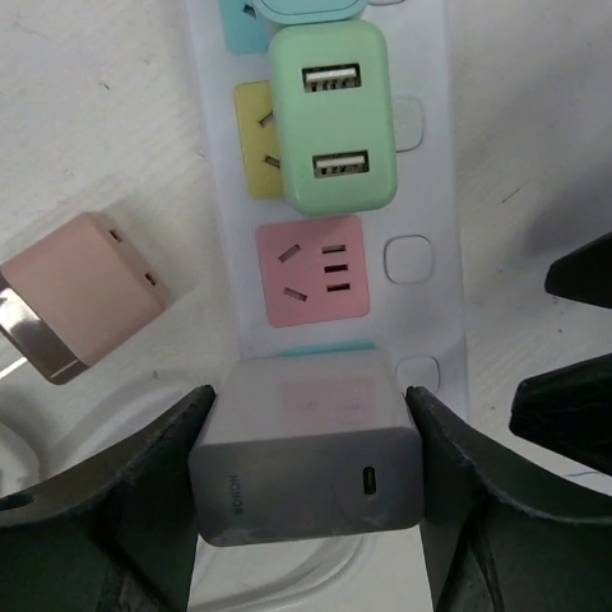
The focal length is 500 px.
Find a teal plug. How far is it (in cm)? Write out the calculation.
Location: (329, 66)
Edges: (277, 123), (392, 113)
Size in the image = √((392 − 277)² + (123 − 113)²) = 115 px
True size ≈ 2.5 cm
Distance = focal length × true size ÷ size in the image = 500 × 2.5 ÷ 115 = 10.9 cm
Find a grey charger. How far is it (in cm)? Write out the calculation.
Location: (306, 451)
Edges: (191, 457), (418, 436)
Size in the image = √((418 − 191)² + (457 − 436)²) = 228 px
True size ≈ 5.0 cm
Distance = focal length × true size ÷ size in the image = 500 × 5.0 ÷ 228 = 11.0 cm
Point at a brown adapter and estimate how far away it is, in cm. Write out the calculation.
Location: (80, 290)
Edges: (12, 342), (134, 248)
Size in the image = √((134 − 12)² + (342 − 248)²) = 154 px
True size ≈ 4.7 cm
Distance = focal length × true size ÷ size in the image = 500 × 4.7 ÷ 154 = 15.3 cm
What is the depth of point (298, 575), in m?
0.22
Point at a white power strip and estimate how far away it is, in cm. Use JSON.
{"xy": [415, 319], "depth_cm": 16.8}
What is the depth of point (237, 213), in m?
0.15
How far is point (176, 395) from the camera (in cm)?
19.4
